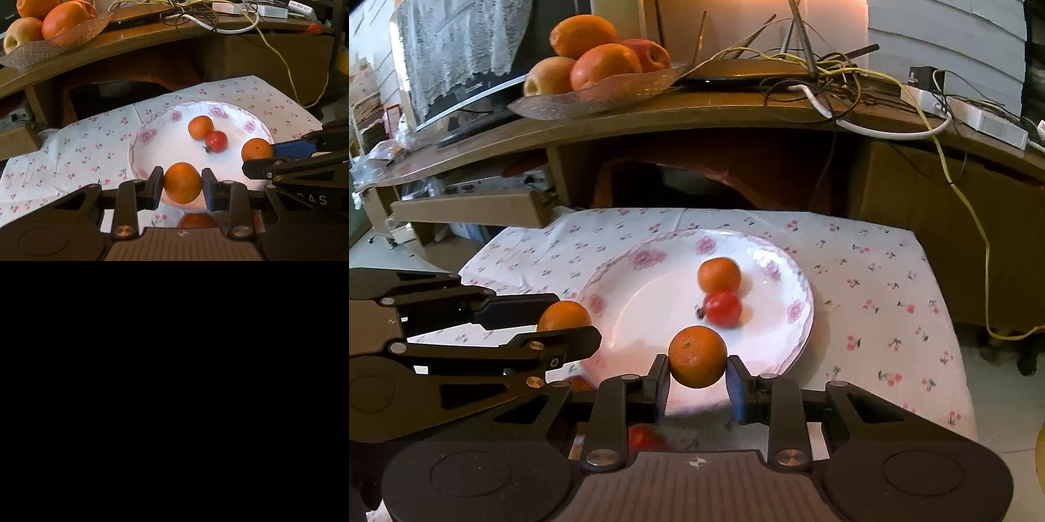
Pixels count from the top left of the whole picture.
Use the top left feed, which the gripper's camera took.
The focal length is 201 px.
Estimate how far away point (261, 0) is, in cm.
51.9
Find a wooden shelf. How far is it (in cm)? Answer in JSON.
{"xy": [154, 36], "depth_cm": 31.8}
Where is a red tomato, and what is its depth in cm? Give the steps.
Location: (216, 141)
Edges: (212, 131), (221, 152)
Apparent span = sqrt((221 - 212)^2 + (152 - 131)^2) = 23 px
Real span: about 3.0 cm
Depth = focal length * real span / apparent span = 201 * 3.0 / 23 = 26.2 cm
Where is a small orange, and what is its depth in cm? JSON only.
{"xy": [181, 183], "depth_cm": 13.9}
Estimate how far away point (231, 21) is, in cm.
37.9
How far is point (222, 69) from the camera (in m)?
0.45
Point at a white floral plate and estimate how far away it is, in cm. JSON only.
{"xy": [154, 137], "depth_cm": 28.1}
